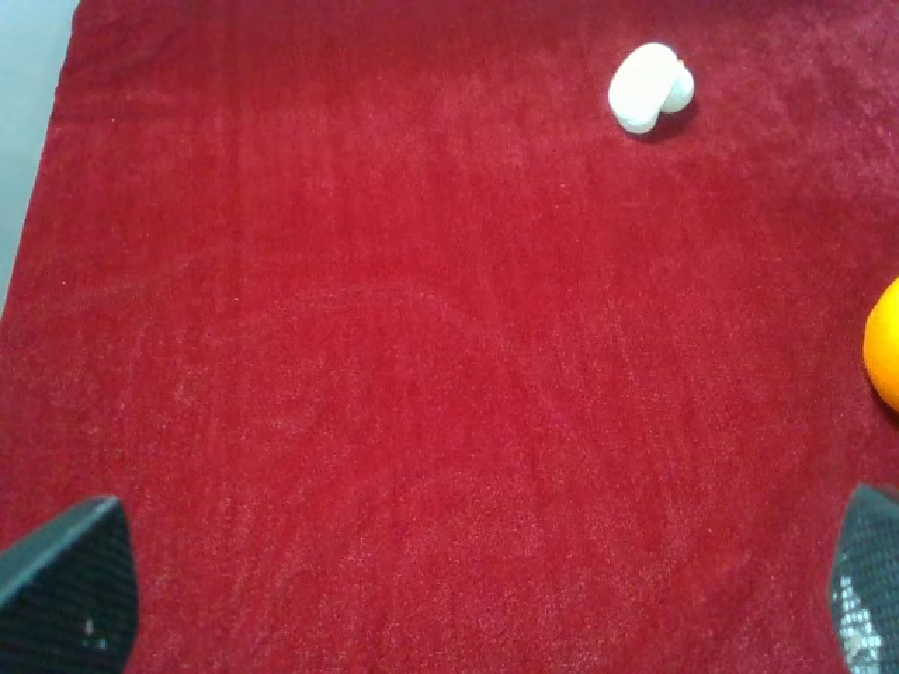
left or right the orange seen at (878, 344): Right
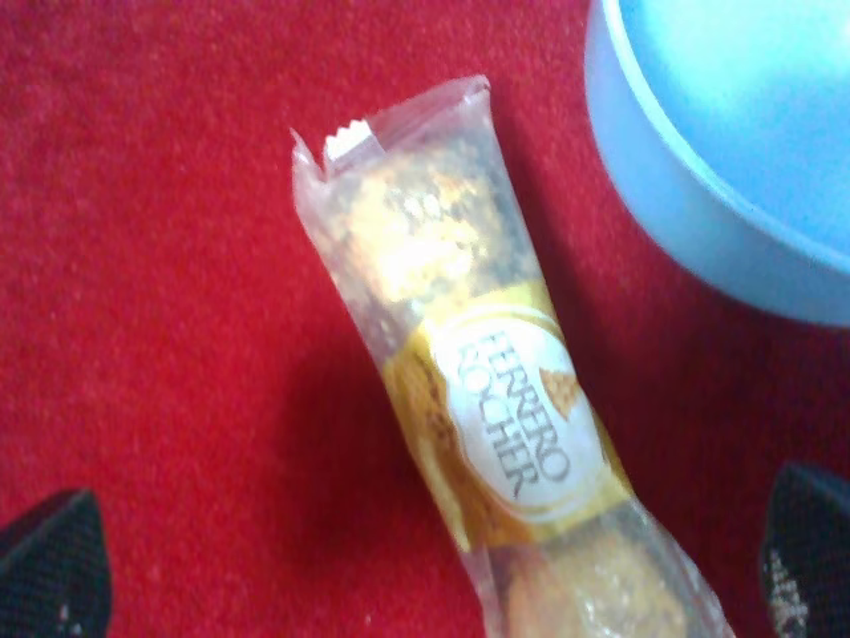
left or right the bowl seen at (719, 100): Right
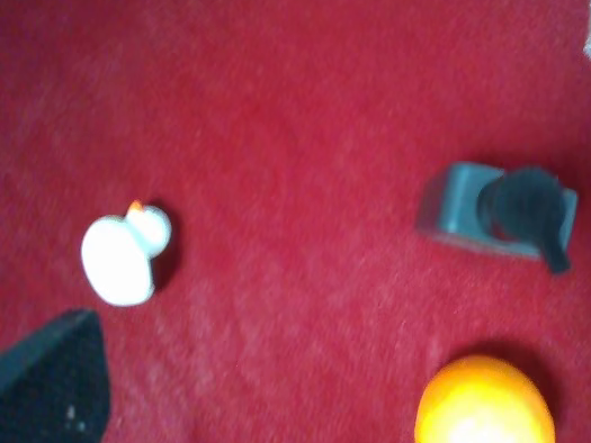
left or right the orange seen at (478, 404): Right
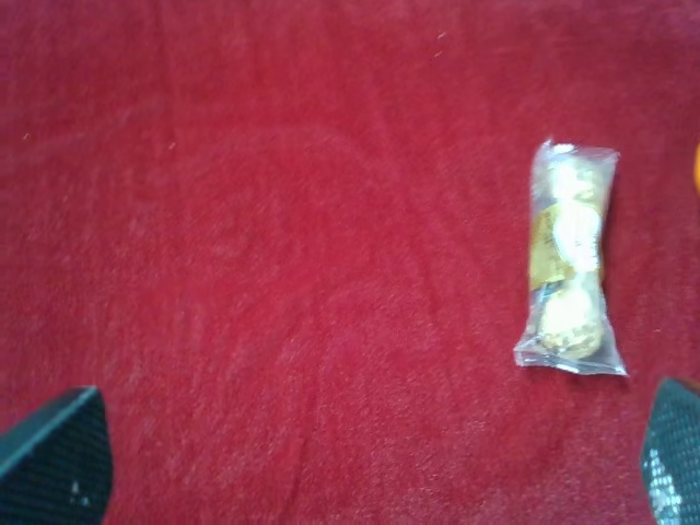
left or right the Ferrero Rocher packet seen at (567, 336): Right
